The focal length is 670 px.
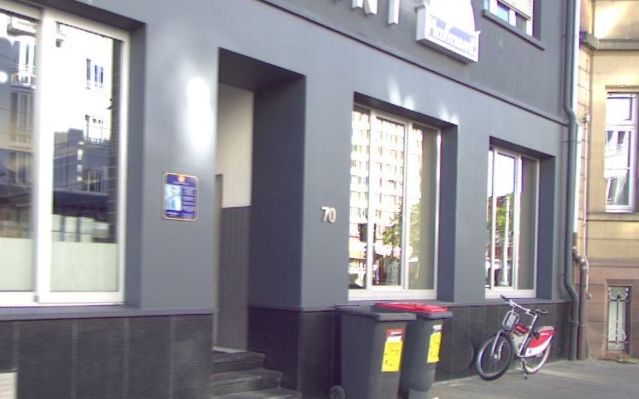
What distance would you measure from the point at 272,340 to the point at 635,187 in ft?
29.7

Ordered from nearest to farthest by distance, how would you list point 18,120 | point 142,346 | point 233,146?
1. point 142,346
2. point 18,120
3. point 233,146

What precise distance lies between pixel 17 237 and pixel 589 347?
34.7ft

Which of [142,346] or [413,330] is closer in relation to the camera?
[142,346]

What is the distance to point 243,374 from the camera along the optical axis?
22.1 feet

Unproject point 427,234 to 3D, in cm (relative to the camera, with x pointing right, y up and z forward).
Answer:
(149, -49, 1004)

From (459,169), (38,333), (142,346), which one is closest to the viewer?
(38,333)

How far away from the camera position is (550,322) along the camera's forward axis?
10460mm

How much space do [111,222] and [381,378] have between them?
10.3 ft

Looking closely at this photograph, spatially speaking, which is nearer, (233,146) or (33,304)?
(33,304)

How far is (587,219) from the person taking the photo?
13133 millimetres

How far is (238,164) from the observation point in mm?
8044

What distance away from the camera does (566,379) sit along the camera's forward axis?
385 inches

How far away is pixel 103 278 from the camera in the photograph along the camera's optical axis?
5503 mm

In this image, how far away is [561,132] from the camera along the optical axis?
12.4 meters

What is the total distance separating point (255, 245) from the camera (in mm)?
7653

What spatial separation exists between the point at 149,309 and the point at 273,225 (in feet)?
7.47

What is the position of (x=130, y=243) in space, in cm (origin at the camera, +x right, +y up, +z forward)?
(-162, -35, 562)

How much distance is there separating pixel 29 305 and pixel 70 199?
2.73 metres

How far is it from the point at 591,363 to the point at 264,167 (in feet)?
23.1

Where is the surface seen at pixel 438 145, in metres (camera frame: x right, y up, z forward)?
(1.58, 0.70, 9.91)

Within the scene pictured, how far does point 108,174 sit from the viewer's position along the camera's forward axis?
6.05m
